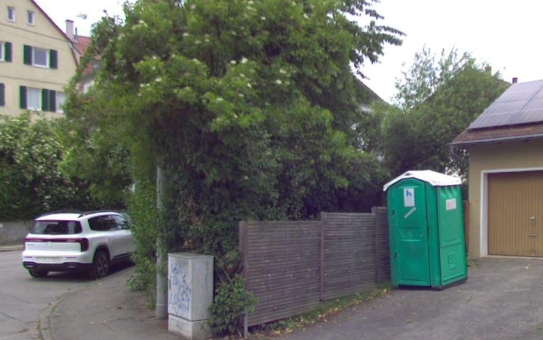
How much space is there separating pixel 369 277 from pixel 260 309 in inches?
128

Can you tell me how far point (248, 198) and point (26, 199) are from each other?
22.4 meters

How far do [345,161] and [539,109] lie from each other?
24.0 feet

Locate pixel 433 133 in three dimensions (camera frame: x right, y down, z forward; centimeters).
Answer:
(617, -138, 2153)

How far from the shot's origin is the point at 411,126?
850 inches

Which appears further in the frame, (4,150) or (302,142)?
(4,150)

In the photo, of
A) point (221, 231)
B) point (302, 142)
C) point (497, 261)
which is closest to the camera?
point (221, 231)

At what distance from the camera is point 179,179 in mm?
8316

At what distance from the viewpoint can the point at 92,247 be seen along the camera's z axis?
1515cm

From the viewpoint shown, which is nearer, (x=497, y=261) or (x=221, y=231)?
(x=221, y=231)

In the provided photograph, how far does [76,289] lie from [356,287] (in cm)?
684

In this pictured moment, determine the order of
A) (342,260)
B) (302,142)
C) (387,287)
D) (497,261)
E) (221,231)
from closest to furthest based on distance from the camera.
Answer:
(221,231)
(302,142)
(342,260)
(387,287)
(497,261)

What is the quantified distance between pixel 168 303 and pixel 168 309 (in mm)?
102

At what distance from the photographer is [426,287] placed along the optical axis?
413 inches

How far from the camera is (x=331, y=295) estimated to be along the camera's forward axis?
947 cm

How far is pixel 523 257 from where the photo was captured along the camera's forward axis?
13.5 metres

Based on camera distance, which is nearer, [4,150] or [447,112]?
[447,112]

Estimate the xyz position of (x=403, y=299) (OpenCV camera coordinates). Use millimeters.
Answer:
(2253, 2141, 9471)

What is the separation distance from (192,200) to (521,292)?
5748mm

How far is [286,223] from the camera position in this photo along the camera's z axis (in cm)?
1038

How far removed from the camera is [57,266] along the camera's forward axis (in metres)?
14.9

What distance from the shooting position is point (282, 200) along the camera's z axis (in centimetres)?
866

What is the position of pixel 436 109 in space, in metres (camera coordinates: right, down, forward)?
(6.22, -2.21, 21.39)
